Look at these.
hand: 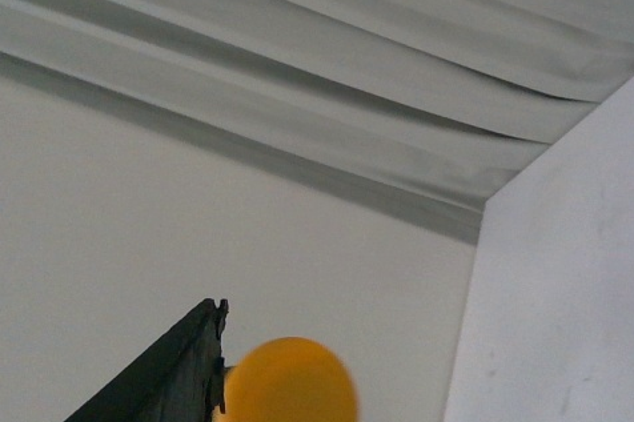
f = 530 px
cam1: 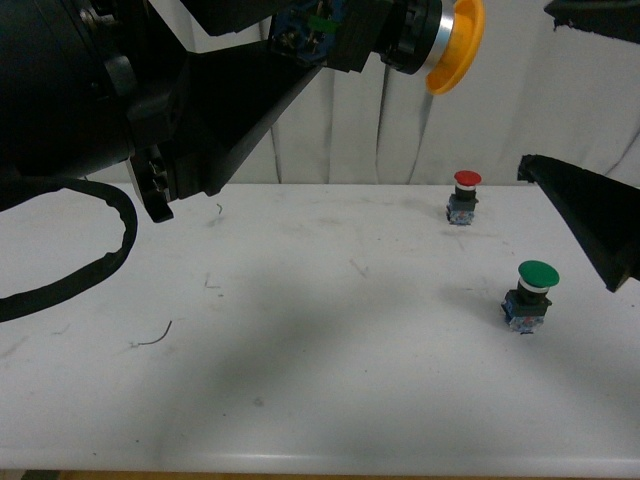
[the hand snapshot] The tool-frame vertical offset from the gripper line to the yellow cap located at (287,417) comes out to four centimetres down.
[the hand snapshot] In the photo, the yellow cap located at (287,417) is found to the left of the gripper.
